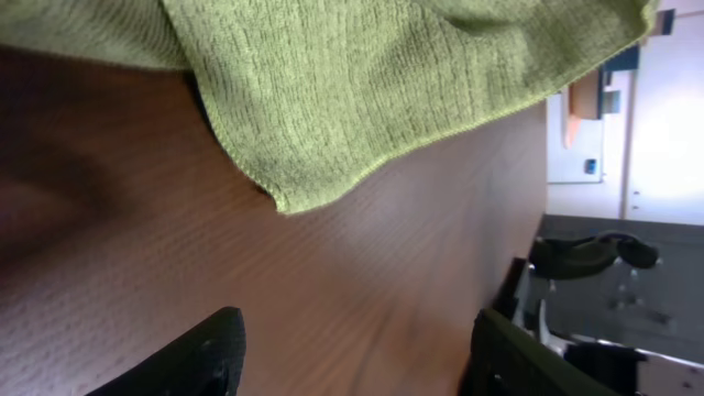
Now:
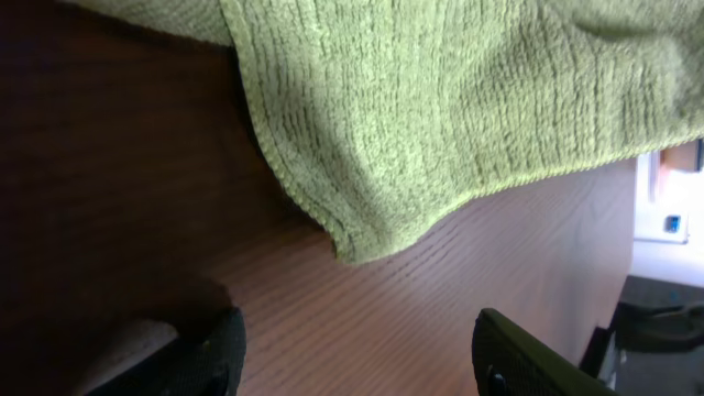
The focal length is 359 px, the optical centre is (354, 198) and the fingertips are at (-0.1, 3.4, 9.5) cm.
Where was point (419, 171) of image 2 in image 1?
[341, 142]
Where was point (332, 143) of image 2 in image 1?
[269, 128]
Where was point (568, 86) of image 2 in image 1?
[447, 69]
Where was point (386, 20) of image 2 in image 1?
[299, 35]
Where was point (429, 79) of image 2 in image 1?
[340, 72]
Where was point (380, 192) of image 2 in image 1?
[310, 161]
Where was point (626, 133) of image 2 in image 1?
[492, 101]
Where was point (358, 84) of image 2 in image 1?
[283, 83]
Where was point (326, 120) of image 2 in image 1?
[262, 112]
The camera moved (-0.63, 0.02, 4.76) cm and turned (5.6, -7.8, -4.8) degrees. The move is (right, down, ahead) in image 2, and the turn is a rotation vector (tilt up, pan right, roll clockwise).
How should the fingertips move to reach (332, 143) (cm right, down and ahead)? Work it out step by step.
In image 1: (269, 128)
Lens distortion: small
Without the rotation = (269, 128) rotated by (-5.6, 7.8, 4.8) degrees = (325, 160)
Disparity in y = 160 − 143 = 17 px
Pixels from centre = 160 − 198 = -38 px
Depth = (focal length × move down − pixels from centre × move ahead) ÷ disparity = (359 × 0.02 − (-38) × 4.76) ÷ 17 = (7.18 − (-180.88)) ÷ 17 = 188.06 ÷ 17 = 11.1 cm
Right of the camera = (x − centre x) × depth ÷ focal length = (332 − 354) × 11.1 ÷ 359 = -0.7 cm
Down from the camera = (y − centre y) × depth ÷ focal length = (143 − 198) × 11.1 ÷ 359 = -1.7 cm
From the fingertips = (right, down, depth) − fingertips = (-0.7, -1.7, 11.1) − (-0.1, 3.4, 9.5) = (-0.6, -5.1, 1.6) cm
Between the fingers? no
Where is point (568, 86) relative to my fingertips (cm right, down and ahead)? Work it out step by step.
In image 1: (447, 69)
Lens distortion: small
Without the rotation = (447, 69) rotated by (-5.6, 7.8, 4.8) degrees = (507, 113)
Disparity in x = 507 − 568 = -61 px
Pixels from centre = 507 − 354 = 153 px
Depth = (focal length × move right − pixels from centre × move ahead) ÷ disparity = (359 × (-0.63) − 153 × 4.76) ÷ (-61) = (-226.17 − 728.28) ÷ (-61) = -954.45 ÷ (-61) = 15.6 cm
Right of the camera = (x − centre x) × depth ÷ focal length = (568 − 354) × 15.6 ÷ 359 = 9.3 cm
Down from the camera = (y − centre y) × depth ÷ focal length = (86 − 198) × 15.6 ÷ 359 = -4.9 cm
From the fingertips = (right, down, depth) − fingertips = (9.3, -4.9, 15.6) − (-0.1, 3.4, 9.5) = (9.4, -8.3, 6.1) cm
Between the fingers? no
